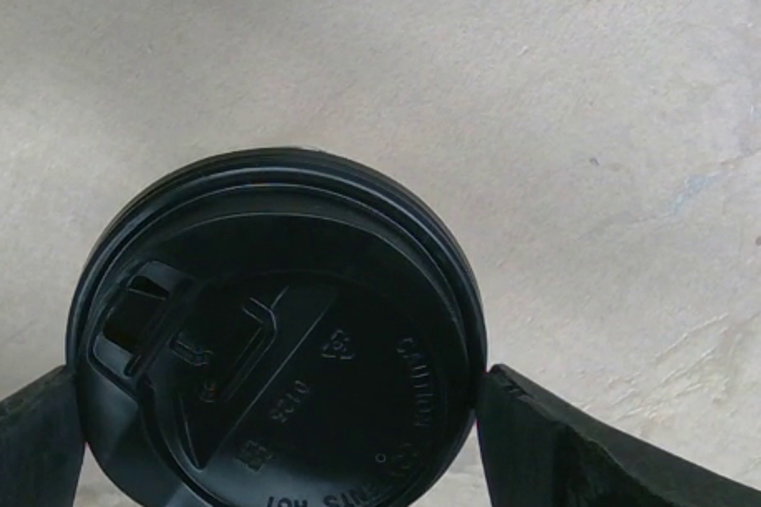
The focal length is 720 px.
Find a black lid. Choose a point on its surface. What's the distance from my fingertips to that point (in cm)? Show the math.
Where the fingertips would meet: pixel (281, 379), depth ≈ 15.0 cm
Black lid: pixel (278, 336), depth ≈ 14.1 cm
Forward = object depth - fingertip depth = 14.1 - 15.0 = -0.9 cm
Right of the fingertips ≈ -0.1 cm
Down from the fingertips ≈ -0.9 cm
Total distance = √(forward² + right² + down²) = √((-0.9)² + (-0.1)² + (-0.9)²) = 1.3 cm
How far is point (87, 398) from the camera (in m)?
0.145
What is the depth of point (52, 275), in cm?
26.3
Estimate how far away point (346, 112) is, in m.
0.239
